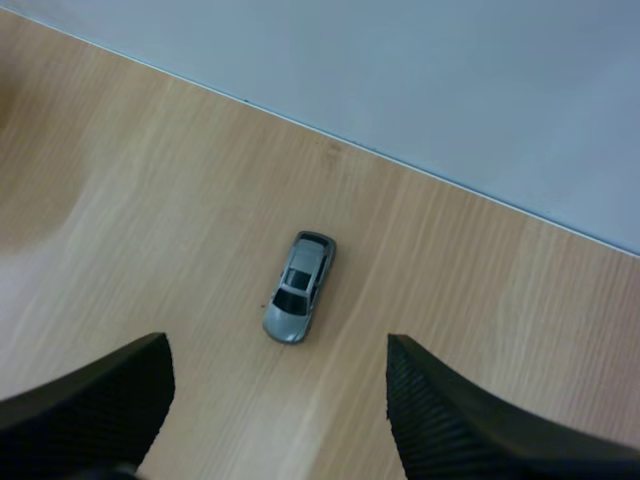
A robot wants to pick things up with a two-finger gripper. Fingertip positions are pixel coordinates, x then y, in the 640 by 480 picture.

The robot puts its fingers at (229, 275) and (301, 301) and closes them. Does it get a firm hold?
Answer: No

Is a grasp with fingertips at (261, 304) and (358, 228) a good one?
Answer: No

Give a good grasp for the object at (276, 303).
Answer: [[265, 274], [338, 302]]

